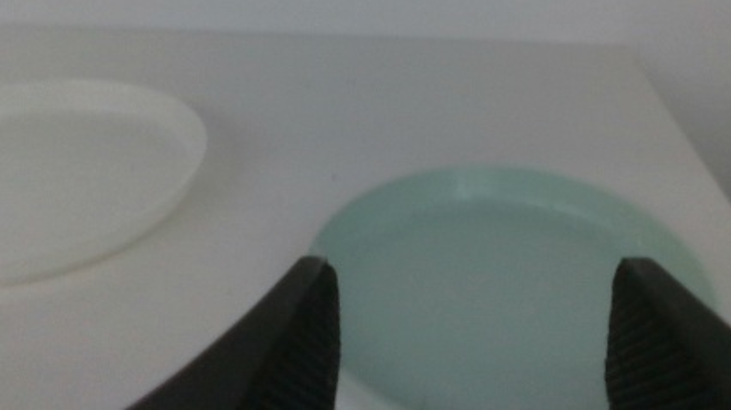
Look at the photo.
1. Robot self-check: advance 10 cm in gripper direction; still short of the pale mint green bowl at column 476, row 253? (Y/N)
Y
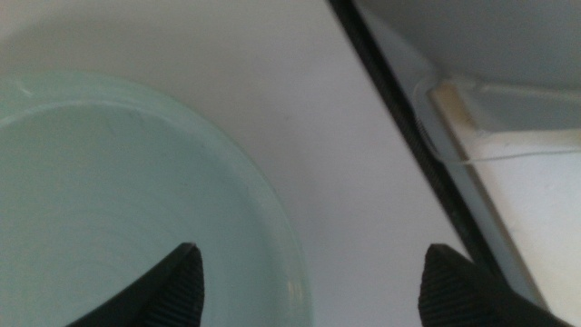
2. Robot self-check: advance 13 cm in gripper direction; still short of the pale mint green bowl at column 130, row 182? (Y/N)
N
